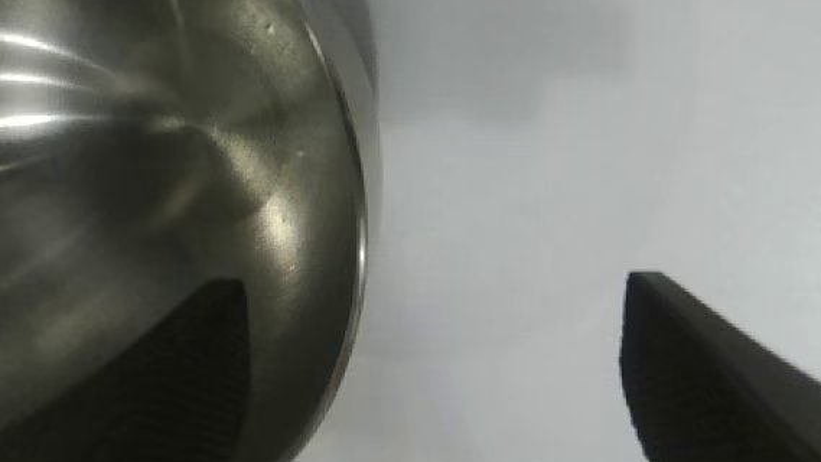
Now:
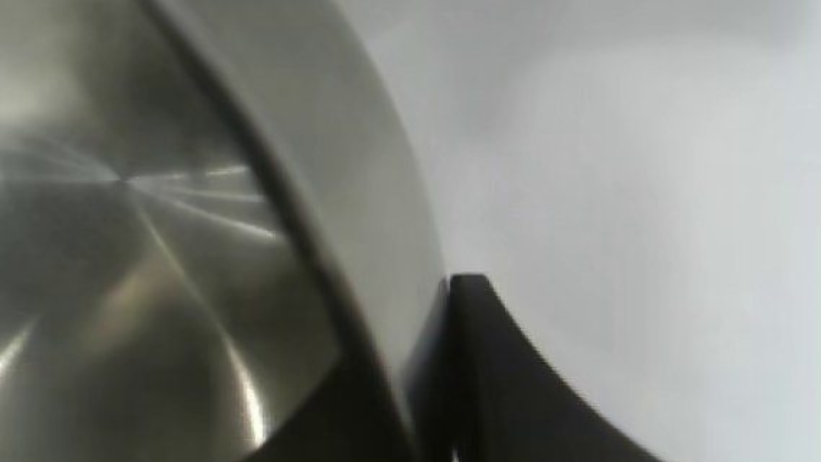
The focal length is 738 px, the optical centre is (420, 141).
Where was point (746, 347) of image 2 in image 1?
[437, 178]
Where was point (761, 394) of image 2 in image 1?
[457, 216]
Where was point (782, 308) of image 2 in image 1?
[454, 136]
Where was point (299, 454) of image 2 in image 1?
on the gripper
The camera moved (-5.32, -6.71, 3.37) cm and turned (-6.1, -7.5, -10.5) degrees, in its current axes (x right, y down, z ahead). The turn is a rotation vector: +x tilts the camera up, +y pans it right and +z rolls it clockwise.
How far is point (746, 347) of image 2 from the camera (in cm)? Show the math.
Match in image 1: (437, 178)
Lens distortion: small
Corrected for the turn = (437, 178) rotated by (6.1, 7.5, 10.5) degrees = (534, 111)
Parallax in y = 111 − 347 = -236 px
Pixels from centre = 111 − 141 = -30 px
Depth = (focal length × move down − pixels from centre × move ahead) ÷ parallax = (738 × (-6.71) − (-30) × 3.37) ÷ (-236) = (-4951.98 − (-101.1)) ÷ (-236) = -4850.88 ÷ (-236) = 20.6 cm
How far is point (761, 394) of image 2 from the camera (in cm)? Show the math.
Match in image 1: (457, 216)
Lens distortion: small
Corrected for the turn = (457, 216) rotated by (6.1, 7.5, 10.5) degrees = (547, 152)
Parallax in y = 152 − 394 = -242 px
Pixels from centre = 152 − 141 = 11 px
Depth = (focal length × move down − pixels from centre × move ahead) ÷ parallax = (738 × (-6.71) − 11 × 3.37) ÷ (-242) = (-4951.98 − 37.07) ÷ (-242) = -4989.05 ÷ (-242) = 20.6 cm
